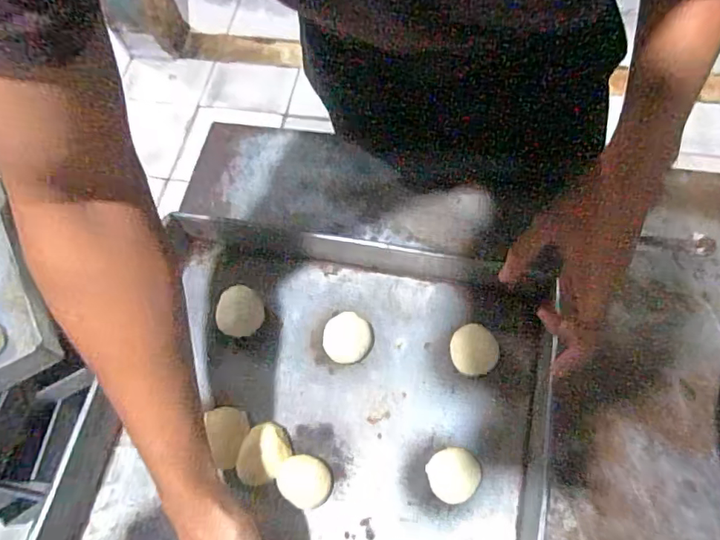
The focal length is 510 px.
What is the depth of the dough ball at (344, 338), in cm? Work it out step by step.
Endpoints: (347, 311), (347, 365)
Physical size ≈ 6.1 cm
Size in pixels = 365 − 311 = 54 px
Distance from the camera = focal length × physical size ÷ size in pixels = 510 × 6.1 ÷ 54 = 57.6 cm
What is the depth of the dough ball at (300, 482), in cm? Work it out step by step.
Endpoints: (274, 480), (332, 480)
Physical size ≈ 6.0 cm
Size in pixels = 332 − 274 = 58 px
Distance from the camera = focal length × physical size ÷ size in pixels = 510 × 6.0 ÷ 58 = 52.8 cm
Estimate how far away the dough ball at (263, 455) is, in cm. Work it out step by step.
Endpoints: (282, 427), (241, 483)
Physical size ≈ 7.2 cm
Size in pixels = √((282 − 241)² + (483 − 427)²) = 69 px
Distance from the camera = focal length × physical size ÷ size in pixels = 510 × 7.2 ÷ 69 = 53.2 cm
